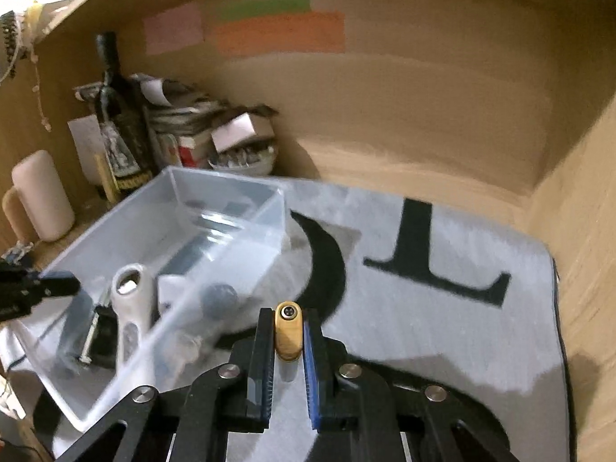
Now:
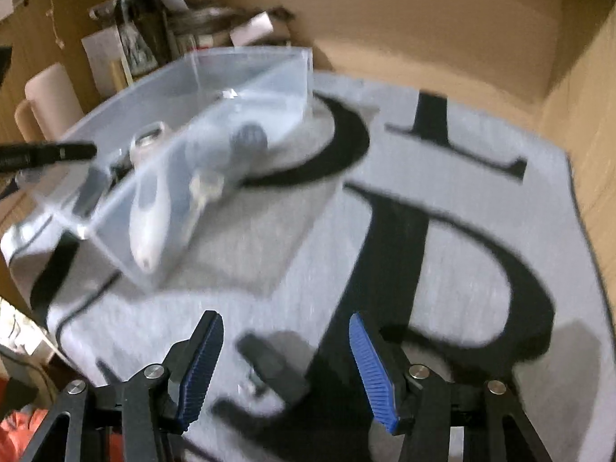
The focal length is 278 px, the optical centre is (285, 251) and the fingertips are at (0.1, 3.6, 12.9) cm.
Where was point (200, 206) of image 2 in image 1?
[179, 367]
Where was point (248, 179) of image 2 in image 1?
[225, 336]
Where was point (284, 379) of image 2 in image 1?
out of view
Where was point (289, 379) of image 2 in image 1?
out of view
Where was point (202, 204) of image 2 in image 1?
[181, 365]
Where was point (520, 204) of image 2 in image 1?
[496, 334]
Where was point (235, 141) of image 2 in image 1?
[207, 304]
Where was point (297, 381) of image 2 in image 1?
out of view
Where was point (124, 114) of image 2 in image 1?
[105, 240]
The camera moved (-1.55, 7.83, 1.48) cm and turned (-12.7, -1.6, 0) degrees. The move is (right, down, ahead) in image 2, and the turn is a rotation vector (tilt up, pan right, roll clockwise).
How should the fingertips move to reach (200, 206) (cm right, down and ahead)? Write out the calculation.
In image 1: (179, 367)
Lens distortion: too large to triangulate
Depth by eye ≈ 18.2 cm
Right of the camera ≈ -5.8 cm
Down from the camera ≈ -3.1 cm
From the fingertips = (right, down, depth) − fingertips = (-5.8, -3.1, 18.2) − (0.1, 3.6, 12.9) = (-5.9, -6.7, 5.3) cm
Between the fingers? no
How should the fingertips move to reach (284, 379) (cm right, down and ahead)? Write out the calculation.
In image 1: out of view, so can't triangulate
Depth by eye ≈ 11.9 cm
Right of the camera ≈ 0.0 cm
Down from the camera ≈ 5.9 cm
From the fingertips = (right, down, depth) − fingertips = (0.0, 5.9, 11.9) − (0.1, 3.6, 12.9) = (-0.1, 2.3, -1.0) cm
Between the fingers? no
